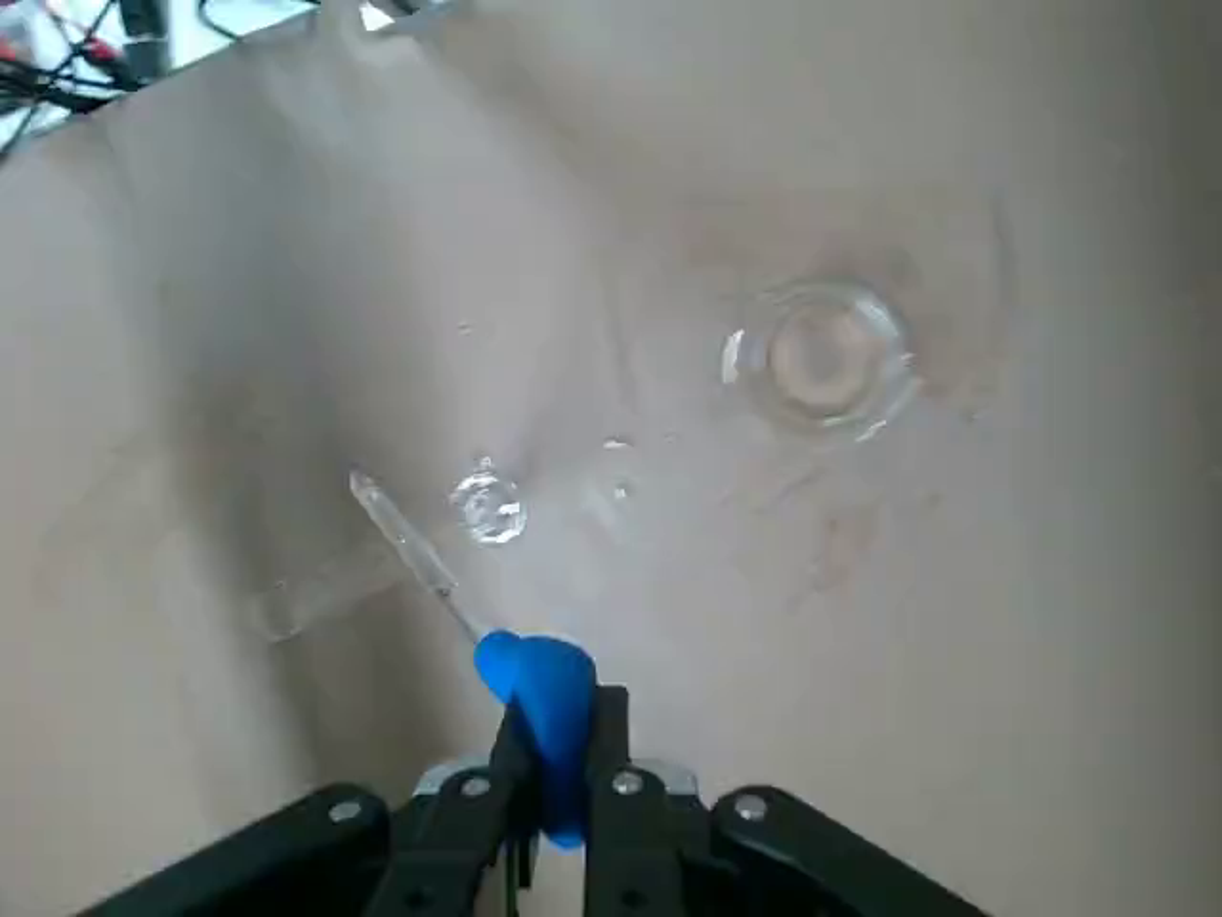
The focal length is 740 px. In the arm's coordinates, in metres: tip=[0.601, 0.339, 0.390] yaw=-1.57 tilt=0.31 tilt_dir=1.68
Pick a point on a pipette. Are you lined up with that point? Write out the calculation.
Pipette: at (501, 640)
Where the gripper would land: (770, 458)
Offset right in the picture ≈ -0.013 m
Offset up in the picture ≈ 0.019 m (as if seen from straight overhead; perspective puts the point's pixel below the landing spot)
Picture right, in the arm's axes = (cos(yaw), sin(yaw)) = (cos(-1.57), sin(-1.57)) = (0.001, -1.000)
Picture up, in the arm's axes = (-sin(yaw), cos(yaw)) = (1.000, 0.001)
Move = offset right · picture right + offset up · picture up = -0.013 · (0.001, -1.000) + 0.019 · (1.000, 0.001) = (0.019, 0.013) m
Target = tip + move = (0.601, 0.339) + (0.019, 0.013) = (0.620, 0.352) m
Length of the move = √(0.019² + 0.013²) = 0.023 m
Lined up (within 0.02 m)? 0.023 ≥ 0.02, so no
